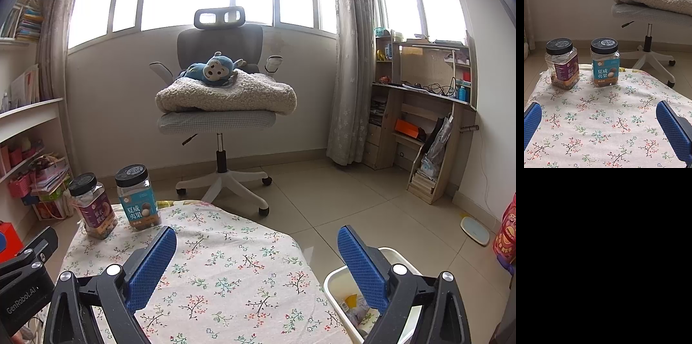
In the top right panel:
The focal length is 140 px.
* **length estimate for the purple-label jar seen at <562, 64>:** 18.6 cm.
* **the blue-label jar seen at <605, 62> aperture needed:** 9.4 cm.
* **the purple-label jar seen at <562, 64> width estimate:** 11.2 cm.
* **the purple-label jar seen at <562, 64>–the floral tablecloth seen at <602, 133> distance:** 24.7 cm.
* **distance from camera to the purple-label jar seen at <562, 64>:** 45.4 cm.
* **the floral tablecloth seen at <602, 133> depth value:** 35.7 cm.
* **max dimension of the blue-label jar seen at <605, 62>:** 17.7 cm.
